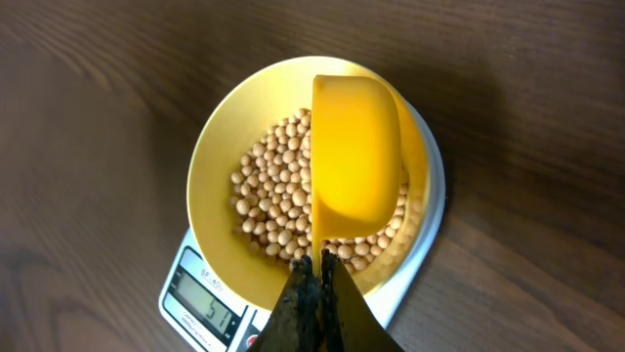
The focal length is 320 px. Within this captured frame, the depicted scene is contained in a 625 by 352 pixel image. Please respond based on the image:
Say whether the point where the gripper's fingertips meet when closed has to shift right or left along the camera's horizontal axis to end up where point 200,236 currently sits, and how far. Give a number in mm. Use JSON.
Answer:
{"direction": "left", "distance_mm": 56}

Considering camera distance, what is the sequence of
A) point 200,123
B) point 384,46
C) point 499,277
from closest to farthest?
1. point 499,277
2. point 384,46
3. point 200,123

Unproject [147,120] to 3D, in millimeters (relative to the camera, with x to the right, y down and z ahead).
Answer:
(-160, -53, 312)

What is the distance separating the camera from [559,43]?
19.0 cm

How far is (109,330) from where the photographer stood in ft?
0.915

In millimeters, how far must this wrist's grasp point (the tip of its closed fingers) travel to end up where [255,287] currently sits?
65

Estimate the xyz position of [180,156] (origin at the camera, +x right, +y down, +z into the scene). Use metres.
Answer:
(-0.117, -0.016, 0.287)

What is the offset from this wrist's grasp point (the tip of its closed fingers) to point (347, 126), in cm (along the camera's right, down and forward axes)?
(1.3, -5.1, 1.3)

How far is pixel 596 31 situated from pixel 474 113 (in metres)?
0.079

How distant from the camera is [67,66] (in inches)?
15.07

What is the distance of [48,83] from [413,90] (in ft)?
1.435

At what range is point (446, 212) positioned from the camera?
0.641ft

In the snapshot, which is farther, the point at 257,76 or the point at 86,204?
the point at 86,204

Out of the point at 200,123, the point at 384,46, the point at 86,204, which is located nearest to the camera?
the point at 384,46

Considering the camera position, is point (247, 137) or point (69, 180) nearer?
point (247, 137)

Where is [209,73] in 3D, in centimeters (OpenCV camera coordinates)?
(-9.3, -9.3, 29.3)

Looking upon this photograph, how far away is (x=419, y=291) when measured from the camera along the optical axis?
193mm

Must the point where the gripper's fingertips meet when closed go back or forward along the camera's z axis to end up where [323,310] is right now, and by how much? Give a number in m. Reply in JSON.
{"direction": "back", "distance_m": 0.026}

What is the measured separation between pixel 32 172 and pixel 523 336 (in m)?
0.492

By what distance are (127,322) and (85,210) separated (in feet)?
0.410

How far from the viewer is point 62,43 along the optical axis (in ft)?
1.301

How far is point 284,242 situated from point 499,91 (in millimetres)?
162

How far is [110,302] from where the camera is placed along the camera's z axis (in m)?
0.284

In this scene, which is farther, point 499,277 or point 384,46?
point 384,46

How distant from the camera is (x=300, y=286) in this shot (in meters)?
0.077

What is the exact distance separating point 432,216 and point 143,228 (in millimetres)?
248

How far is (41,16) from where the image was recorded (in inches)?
16.91
